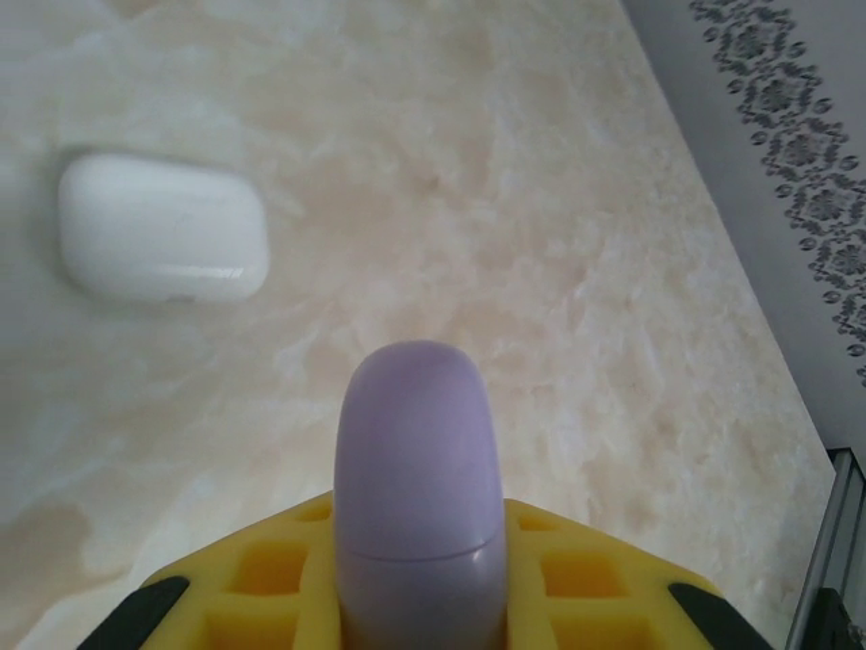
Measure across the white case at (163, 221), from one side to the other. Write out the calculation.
Physical span ~ 4.4 cm
Edge pixels: (163, 161), (163, 301)
Span in pixels = 301 - 161 = 140 px
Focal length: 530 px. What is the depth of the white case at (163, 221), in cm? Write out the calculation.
Distance from the camera = focal length * physical span / span in pixels = 530 * 4.4 / 140 = 16.7 cm
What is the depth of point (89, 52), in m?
0.177
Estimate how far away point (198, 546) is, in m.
0.154
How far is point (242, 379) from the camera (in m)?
0.177
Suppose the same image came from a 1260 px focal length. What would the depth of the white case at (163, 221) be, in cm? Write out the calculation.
Distance from the camera = focal length * physical span / span in pixels = 1260 * 4.4 / 140 = 39.6 cm
